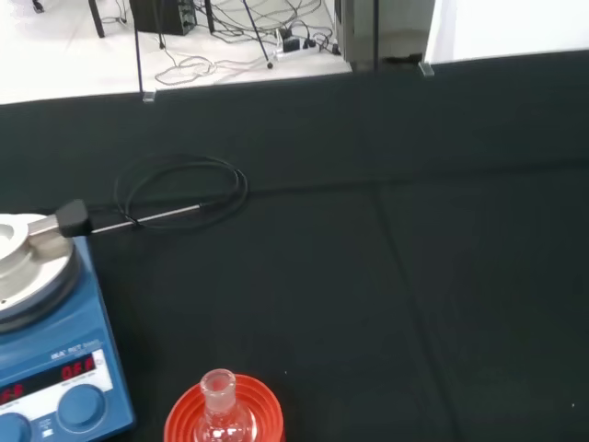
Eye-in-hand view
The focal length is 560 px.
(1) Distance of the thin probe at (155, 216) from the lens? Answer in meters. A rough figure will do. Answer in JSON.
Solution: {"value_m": 0.7}
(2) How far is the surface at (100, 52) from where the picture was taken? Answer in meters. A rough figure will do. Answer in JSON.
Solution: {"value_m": 2.7}
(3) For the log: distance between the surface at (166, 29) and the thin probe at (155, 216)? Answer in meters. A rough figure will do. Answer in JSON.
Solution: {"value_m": 2.3}
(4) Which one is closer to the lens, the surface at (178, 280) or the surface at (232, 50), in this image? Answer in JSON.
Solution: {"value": "surface at (178, 280)"}
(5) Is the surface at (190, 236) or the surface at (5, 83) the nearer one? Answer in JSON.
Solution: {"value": "surface at (190, 236)"}
